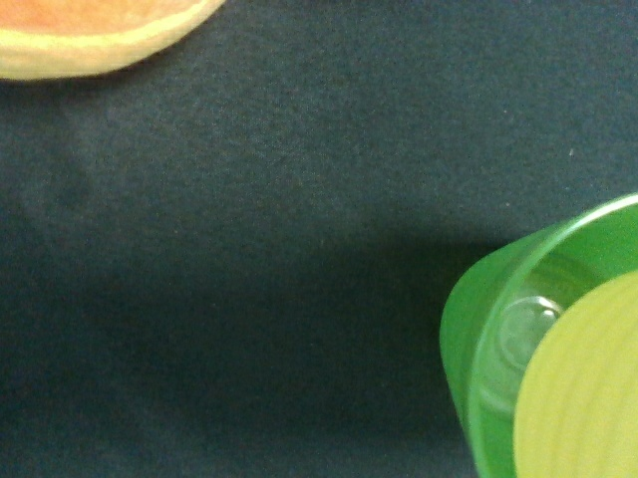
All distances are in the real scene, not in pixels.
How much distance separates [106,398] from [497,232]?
132mm

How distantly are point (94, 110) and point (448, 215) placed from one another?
0.376 ft

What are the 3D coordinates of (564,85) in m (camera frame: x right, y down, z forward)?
(0.075, -0.048, 0.188)

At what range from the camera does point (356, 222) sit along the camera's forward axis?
7.43 inches

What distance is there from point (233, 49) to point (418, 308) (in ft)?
0.324

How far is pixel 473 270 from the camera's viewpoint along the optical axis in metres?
0.176

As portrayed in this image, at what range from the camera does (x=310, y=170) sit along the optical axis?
189 mm

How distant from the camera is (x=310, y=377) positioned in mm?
189

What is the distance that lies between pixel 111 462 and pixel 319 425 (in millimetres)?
66

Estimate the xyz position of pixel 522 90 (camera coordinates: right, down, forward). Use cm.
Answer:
(6.2, -4.6, 18.8)

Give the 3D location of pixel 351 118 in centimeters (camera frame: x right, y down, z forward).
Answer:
(1.0, -3.8, 18.9)

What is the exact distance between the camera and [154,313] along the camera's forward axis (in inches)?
7.48

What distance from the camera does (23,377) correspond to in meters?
0.191

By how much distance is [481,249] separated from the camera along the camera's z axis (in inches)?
7.41

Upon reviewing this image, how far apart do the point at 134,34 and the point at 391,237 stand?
3.72 inches

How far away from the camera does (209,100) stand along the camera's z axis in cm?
18.9

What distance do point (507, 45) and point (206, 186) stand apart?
0.337 ft

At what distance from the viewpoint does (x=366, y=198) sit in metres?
0.189
